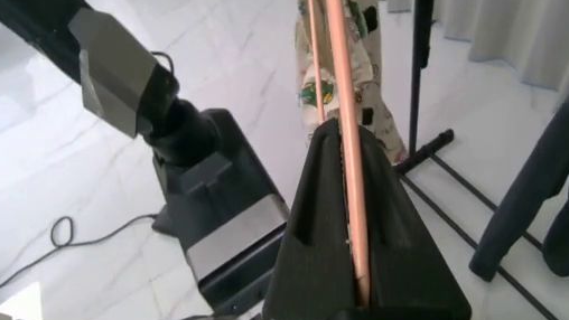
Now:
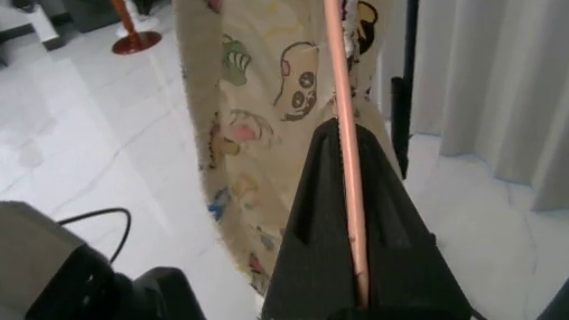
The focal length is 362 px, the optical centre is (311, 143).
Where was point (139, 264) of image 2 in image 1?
hidden
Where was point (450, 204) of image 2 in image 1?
[472, 105]
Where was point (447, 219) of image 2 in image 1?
[467, 119]
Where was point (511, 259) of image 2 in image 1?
[523, 155]
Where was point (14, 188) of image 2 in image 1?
[72, 85]
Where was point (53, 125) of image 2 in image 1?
hidden
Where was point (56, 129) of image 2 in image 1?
hidden
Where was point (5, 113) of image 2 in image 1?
hidden
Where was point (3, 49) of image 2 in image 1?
out of view
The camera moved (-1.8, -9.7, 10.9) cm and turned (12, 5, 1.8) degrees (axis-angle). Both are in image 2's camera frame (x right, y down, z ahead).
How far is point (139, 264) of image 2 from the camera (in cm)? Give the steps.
In image 1: hidden, so can't triangulate
Depth ≈ 135.2 cm
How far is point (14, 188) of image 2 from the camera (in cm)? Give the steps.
In image 1: (72, 85)
Lens distortion: too large to triangulate
Depth ≈ 177.5 cm
